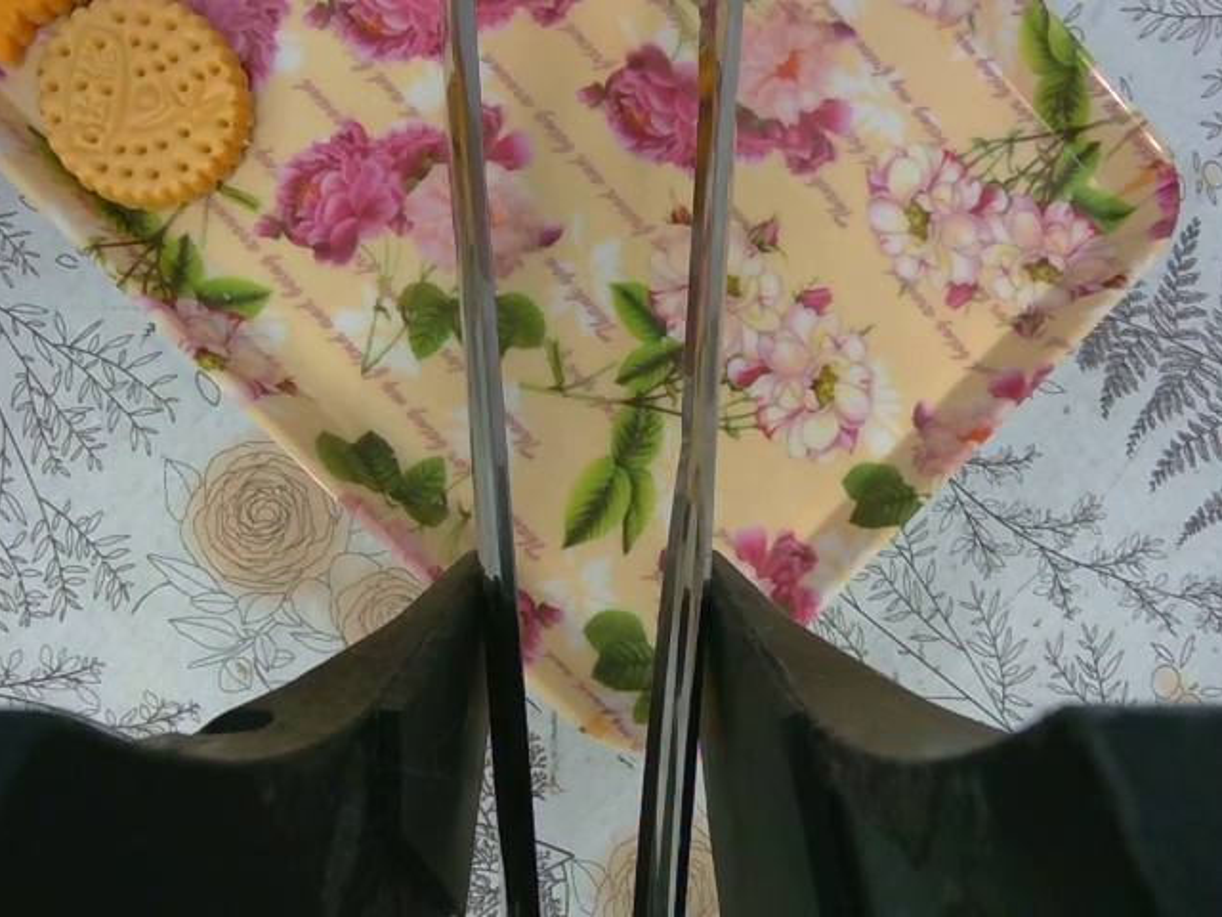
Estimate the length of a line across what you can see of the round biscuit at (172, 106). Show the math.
Actual size ≈ 4.8 cm
Endpoints: (37, 106), (252, 106)
Apparent size = 252 - 37 = 215 px
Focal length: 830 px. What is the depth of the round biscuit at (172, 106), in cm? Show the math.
Depth = focal length × actual size / apparent size = 830 × 4.8 / 215 = 18.5 cm
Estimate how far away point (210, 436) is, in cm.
20.9
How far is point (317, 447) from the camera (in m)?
0.20
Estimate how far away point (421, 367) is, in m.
0.21
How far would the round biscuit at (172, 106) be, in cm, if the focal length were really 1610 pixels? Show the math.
Depth = focal length × actual size / apparent size = 1610 × 4.8 / 215 = 35.9 cm
